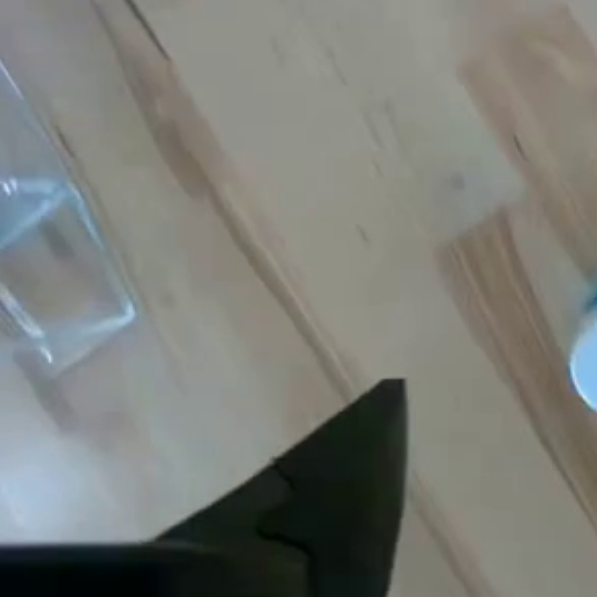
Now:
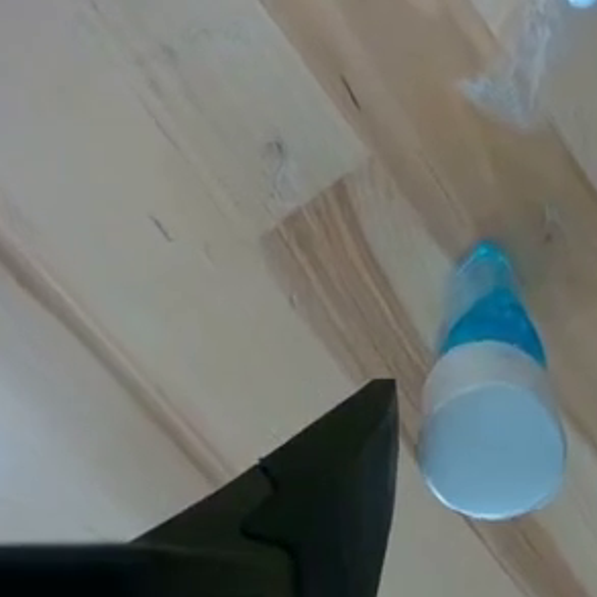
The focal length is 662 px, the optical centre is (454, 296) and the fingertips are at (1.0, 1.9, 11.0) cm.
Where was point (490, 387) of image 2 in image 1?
out of view
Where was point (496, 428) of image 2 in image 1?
out of view
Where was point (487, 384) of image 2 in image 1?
out of view
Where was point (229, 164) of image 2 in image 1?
[420, 191]
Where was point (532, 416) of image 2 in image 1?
out of view
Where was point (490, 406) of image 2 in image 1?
out of view
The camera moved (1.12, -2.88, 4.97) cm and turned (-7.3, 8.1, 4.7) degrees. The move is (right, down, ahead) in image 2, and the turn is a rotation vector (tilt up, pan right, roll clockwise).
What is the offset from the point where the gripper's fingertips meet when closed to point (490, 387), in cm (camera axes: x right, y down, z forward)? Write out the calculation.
Same point in image 1: out of view, so can't triangulate
Depth by eye ≈ 9.7 cm
Right of the camera = (x - centre x) * depth / focal length = (490 - 454) * 9.7 / 662 = 0.5 cm
Down from the camera = (y - centre y) * depth / focal length = (387 - 296) * 9.7 / 662 = 1.3 cm
From the fingertips = (right, down, depth) - fingertips = (0.5, 1.3, 9.7) - (1.0, 1.9, 11.0) = (-0.5, -0.6, -1.3) cm
Between the fingers? yes
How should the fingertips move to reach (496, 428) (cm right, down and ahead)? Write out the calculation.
Same point in image 1: out of view, so can't triangulate
Depth by eye ≈ 9.8 cm
Right of the camera = (x - centre x) * depth / focal length = (496 - 454) * 9.8 / 662 = 0.6 cm
Down from the camera = (y - centre y) * depth / focal length = (428 - 296) * 9.8 / 662 = 2.0 cm
From the fingertips = (right, down, depth) - fingertips = (0.6, 2.0, 9.8) - (1.0, 1.9, 11.0) = (-0.4, 0.1, -1.2) cm
Between the fingers? yes
